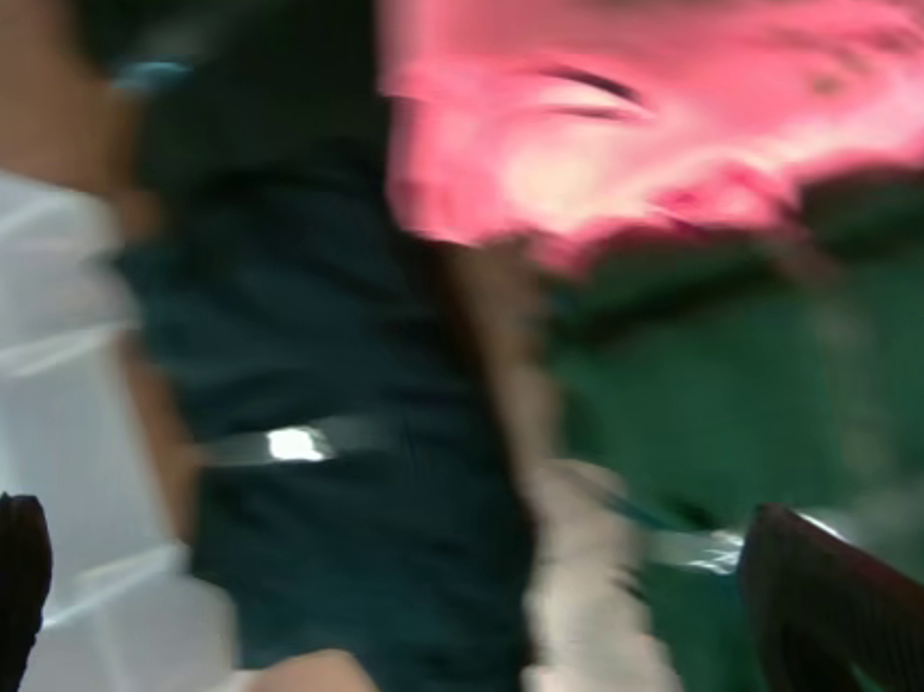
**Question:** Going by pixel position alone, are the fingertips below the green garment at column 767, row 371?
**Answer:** Yes.

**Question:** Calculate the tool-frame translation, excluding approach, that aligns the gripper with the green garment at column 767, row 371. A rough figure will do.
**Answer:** Go 0.10 metres to the right and 0.03 metres down.

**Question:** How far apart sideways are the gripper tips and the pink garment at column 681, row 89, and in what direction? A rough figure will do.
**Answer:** About 0.08 metres to the right, I think.

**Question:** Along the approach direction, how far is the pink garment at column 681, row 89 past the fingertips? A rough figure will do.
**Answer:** About 0.14 metres.

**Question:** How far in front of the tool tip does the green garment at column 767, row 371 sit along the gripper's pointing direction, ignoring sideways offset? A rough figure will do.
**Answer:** 0.10 metres or so.

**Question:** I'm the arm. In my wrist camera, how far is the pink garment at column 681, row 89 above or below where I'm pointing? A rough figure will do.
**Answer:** 0.04 metres up relative to the gripper axis.

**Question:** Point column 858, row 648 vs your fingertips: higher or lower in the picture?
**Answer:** In the picture, point column 858, row 648 appears lower than the fingertips.

